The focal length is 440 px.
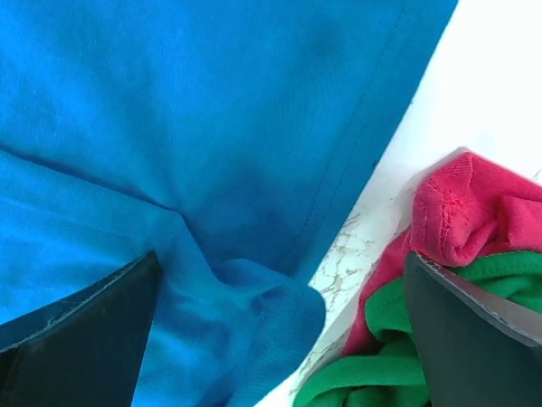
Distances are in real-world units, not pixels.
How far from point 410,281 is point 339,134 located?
54 mm

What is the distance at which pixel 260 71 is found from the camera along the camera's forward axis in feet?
0.430

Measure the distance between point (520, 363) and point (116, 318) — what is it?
0.093 m

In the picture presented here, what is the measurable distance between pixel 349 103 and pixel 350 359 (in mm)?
107

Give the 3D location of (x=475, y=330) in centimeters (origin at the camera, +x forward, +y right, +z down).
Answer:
(9.2, 4.4, 2.7)

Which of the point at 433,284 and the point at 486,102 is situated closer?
the point at 433,284

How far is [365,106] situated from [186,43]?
2.41 inches

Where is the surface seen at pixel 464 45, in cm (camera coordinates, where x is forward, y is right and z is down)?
(14.5, 6.5, -5.3)

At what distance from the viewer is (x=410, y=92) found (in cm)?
14.7

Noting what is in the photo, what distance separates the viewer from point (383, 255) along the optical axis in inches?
7.04

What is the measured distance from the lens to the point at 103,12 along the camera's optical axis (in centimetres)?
11.4

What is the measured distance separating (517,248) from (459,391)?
0.084m

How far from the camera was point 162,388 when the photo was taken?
6.23 inches

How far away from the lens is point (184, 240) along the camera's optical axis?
142mm

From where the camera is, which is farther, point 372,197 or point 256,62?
point 372,197

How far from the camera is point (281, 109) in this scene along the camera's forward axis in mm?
138

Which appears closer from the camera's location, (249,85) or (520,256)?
(249,85)

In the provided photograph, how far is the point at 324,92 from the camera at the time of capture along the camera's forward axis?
0.139m

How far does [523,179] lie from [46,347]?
0.179 metres

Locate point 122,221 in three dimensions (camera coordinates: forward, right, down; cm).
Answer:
(13.6, -4.6, 0.6)

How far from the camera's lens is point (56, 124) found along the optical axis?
0.122 meters
